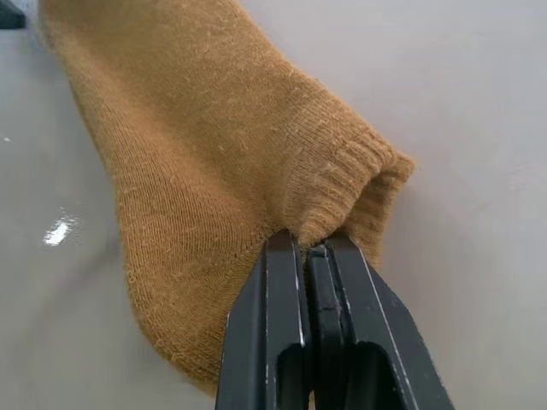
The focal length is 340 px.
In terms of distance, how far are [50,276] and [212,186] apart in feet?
0.217

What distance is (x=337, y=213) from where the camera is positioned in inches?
3.32

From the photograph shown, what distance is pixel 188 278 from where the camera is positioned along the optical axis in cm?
9.5

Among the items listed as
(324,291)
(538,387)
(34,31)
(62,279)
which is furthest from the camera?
(34,31)

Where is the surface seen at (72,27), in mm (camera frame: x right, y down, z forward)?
(-86, -77, 146)

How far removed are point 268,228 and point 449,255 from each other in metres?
0.054

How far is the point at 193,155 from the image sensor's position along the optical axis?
115 millimetres

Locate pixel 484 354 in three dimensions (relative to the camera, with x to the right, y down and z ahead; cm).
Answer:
(6.0, 4.2, 9.2)

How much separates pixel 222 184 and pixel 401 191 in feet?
0.185

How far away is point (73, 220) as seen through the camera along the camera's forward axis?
0.122 metres

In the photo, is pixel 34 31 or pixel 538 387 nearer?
pixel 538 387

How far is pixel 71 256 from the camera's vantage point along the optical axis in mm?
116

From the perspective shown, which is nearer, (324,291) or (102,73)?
(324,291)

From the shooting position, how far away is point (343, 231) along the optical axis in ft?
0.295

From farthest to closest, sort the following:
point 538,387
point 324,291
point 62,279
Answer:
1. point 62,279
2. point 538,387
3. point 324,291

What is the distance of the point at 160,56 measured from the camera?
0.427 feet

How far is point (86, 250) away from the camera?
0.115 m

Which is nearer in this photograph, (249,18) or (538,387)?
(538,387)

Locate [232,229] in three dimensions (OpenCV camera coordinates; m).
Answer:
(-0.011, 0.008, 0.101)

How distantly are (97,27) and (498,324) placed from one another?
184 millimetres

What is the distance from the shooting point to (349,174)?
8.7 centimetres

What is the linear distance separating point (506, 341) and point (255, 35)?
12.5 centimetres
